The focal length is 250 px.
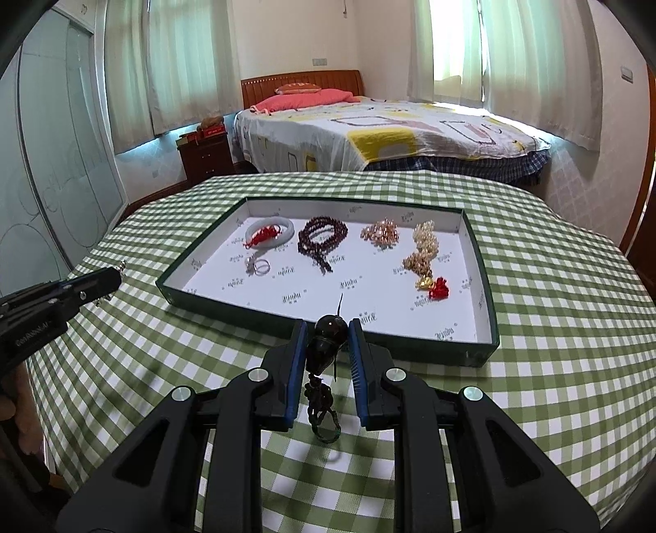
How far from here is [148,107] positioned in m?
1.520

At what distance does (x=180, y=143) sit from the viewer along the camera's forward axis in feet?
5.605

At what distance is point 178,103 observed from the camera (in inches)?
66.17

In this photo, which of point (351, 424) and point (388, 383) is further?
point (351, 424)

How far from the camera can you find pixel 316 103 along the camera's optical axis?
1.848 meters

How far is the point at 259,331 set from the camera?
21.9cm

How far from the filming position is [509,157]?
868mm

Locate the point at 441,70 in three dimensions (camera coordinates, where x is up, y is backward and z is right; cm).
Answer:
(149.6, -137.2, 87.4)

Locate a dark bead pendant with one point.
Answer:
(325, 340)

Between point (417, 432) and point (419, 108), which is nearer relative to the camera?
point (417, 432)

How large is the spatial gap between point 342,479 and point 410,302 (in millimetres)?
167

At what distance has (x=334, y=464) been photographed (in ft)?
0.418

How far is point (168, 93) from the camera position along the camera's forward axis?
1564 millimetres

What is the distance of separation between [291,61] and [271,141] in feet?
5.798

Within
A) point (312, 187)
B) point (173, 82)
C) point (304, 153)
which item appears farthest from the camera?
point (173, 82)

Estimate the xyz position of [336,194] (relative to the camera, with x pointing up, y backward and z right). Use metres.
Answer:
(0.125, -0.438, 0.015)

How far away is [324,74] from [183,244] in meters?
2.740

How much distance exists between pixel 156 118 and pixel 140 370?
245.8cm
